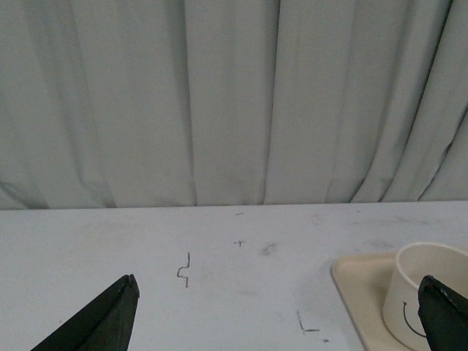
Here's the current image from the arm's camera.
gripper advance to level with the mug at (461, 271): 0.206 metres
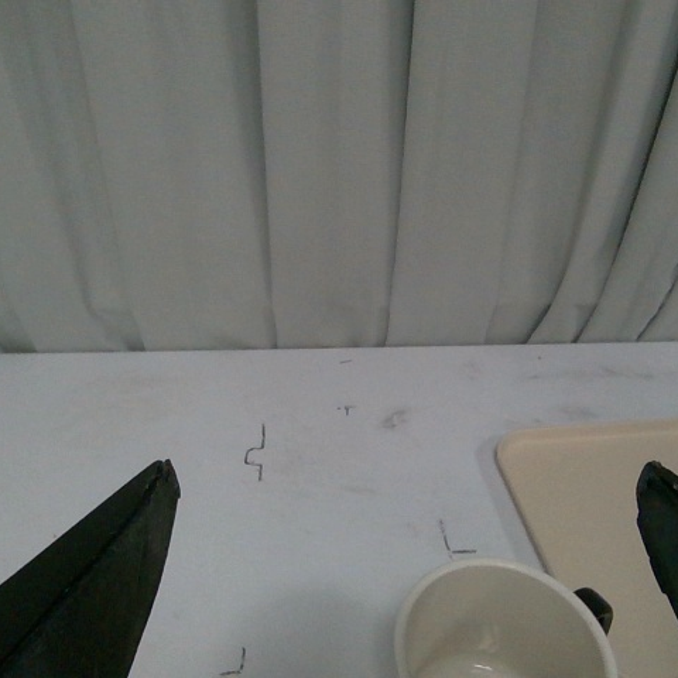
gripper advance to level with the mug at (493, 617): 0.111 metres
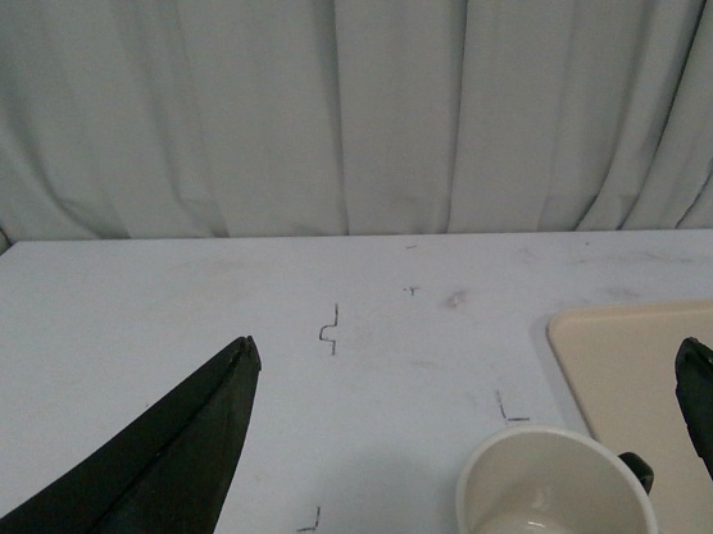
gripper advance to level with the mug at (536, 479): 0.112 metres
